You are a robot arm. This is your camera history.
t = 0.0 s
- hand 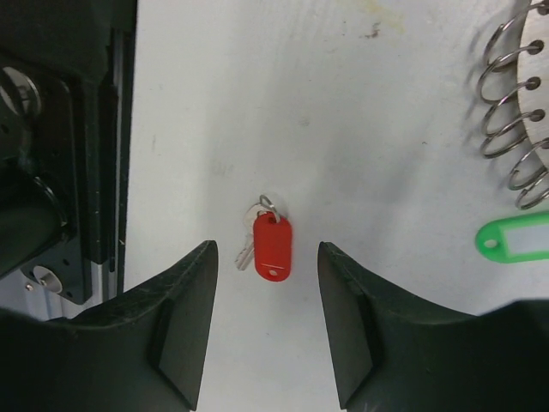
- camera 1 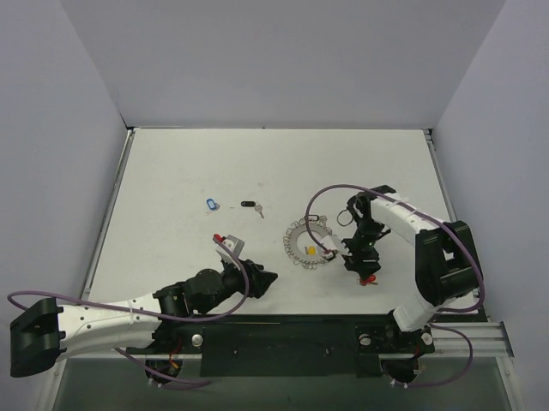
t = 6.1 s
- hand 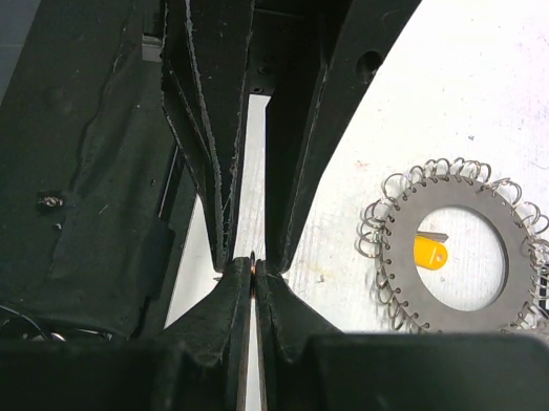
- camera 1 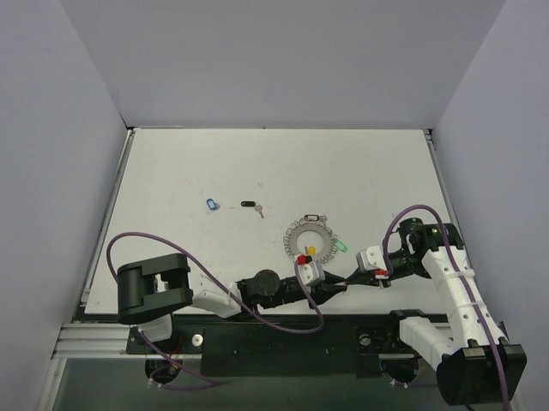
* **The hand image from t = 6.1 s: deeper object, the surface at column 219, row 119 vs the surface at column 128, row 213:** The surface at column 128, row 213
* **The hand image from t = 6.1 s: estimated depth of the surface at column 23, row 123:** 30.1 cm
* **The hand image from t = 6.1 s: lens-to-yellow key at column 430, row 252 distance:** 33.3 cm
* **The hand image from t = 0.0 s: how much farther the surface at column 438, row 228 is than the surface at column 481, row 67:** 3.6 cm
